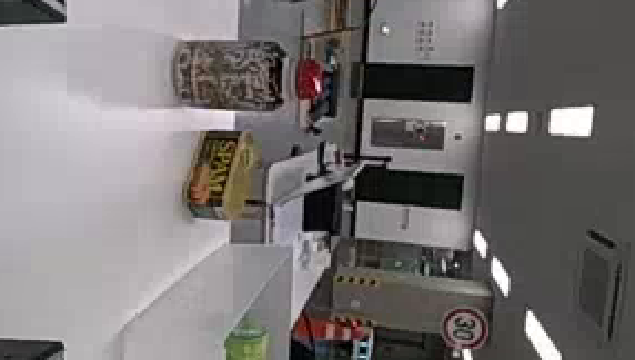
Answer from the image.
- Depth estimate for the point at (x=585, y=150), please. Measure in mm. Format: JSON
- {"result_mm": 4693}
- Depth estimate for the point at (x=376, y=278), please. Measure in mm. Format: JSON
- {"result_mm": 8101}
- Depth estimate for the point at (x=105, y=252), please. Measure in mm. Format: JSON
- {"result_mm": 355}
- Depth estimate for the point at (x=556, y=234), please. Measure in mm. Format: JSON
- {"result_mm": 5203}
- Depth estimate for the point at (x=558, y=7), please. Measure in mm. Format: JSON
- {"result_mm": 5834}
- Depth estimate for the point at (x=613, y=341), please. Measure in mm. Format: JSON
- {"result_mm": 3766}
